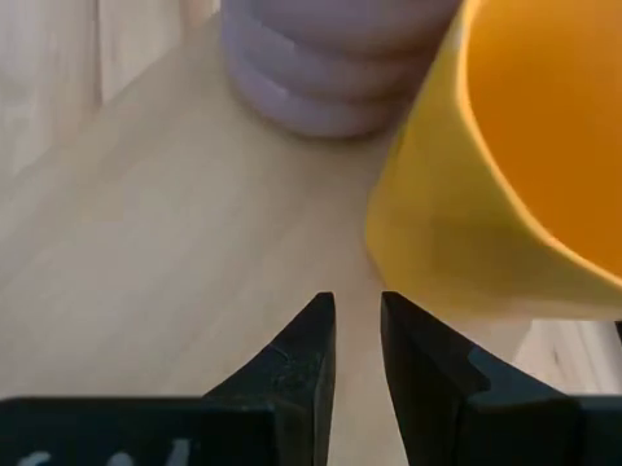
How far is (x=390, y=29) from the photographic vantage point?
4.73 inches

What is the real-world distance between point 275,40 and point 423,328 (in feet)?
0.336

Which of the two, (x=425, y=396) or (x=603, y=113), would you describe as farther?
(x=603, y=113)

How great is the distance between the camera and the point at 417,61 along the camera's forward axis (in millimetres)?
140

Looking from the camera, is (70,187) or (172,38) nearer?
(70,187)

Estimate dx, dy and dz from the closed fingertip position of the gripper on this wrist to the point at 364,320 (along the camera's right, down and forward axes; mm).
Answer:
(7, 14, 52)

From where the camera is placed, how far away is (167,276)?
0.507 ft

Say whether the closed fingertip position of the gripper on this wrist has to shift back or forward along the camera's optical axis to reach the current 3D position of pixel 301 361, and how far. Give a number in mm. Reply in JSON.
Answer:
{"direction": "back", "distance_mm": 41}

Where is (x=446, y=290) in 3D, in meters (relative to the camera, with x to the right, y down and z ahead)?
(0.042, 0.018, 0.128)

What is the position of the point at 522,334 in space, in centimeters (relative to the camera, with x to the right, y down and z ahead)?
(8.7, 4.2, 16.8)

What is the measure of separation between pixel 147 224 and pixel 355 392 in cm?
10.0

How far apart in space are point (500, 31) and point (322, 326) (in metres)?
0.093

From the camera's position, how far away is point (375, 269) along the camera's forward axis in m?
0.167

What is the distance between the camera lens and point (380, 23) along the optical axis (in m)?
0.118

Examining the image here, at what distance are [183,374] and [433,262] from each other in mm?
92

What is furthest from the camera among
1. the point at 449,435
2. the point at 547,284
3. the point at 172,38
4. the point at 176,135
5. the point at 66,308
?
the point at 172,38

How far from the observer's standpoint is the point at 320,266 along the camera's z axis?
165 millimetres

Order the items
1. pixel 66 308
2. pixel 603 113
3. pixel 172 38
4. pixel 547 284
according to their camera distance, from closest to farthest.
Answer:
pixel 547 284
pixel 603 113
pixel 66 308
pixel 172 38

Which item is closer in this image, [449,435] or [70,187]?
[449,435]

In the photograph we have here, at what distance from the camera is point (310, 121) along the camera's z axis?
0.165 metres

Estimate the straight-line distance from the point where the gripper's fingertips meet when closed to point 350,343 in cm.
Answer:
5.3

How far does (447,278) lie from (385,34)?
74 millimetres

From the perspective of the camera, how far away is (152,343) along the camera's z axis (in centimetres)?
14.6

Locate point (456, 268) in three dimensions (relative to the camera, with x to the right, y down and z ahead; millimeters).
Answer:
(39, 9, 109)

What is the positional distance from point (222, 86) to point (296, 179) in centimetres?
5.3

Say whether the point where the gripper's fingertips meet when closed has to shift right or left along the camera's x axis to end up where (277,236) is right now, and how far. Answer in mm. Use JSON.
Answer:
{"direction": "left", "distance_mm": 27}

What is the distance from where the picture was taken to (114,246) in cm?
15.5
